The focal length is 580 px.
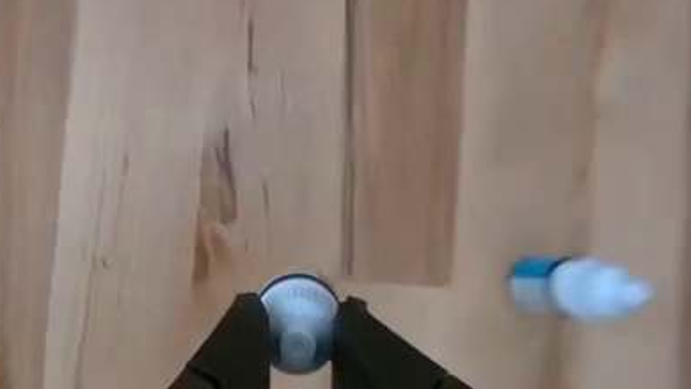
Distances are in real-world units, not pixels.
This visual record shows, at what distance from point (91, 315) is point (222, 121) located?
0.249 feet

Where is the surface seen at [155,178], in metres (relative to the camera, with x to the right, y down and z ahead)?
(-0.062, -0.005, 0.181)

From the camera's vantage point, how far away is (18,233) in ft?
0.552

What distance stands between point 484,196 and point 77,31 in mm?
149

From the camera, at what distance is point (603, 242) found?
0.727ft

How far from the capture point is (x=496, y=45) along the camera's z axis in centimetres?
21.8

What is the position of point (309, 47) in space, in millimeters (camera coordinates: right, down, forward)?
(-13, -50, 200)

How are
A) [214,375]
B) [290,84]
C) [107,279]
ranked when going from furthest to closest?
[290,84] > [107,279] > [214,375]

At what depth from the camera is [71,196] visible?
17.4 centimetres

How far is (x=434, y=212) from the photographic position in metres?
0.206

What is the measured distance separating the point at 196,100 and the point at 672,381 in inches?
7.84

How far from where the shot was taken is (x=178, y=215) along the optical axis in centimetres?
18.2

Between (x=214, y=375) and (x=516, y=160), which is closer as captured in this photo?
(x=214, y=375)

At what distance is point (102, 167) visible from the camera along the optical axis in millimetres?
177

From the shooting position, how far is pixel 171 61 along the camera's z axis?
7.35 inches

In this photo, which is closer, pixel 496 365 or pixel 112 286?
pixel 112 286

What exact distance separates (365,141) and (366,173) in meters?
0.011

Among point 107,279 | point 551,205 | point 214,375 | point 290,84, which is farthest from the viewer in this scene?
point 551,205

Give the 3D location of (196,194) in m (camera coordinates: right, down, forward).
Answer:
(-0.049, 0.000, 0.185)

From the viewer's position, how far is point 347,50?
203 millimetres

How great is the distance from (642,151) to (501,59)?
63mm

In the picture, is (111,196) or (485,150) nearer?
(111,196)

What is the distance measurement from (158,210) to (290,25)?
0.077 m
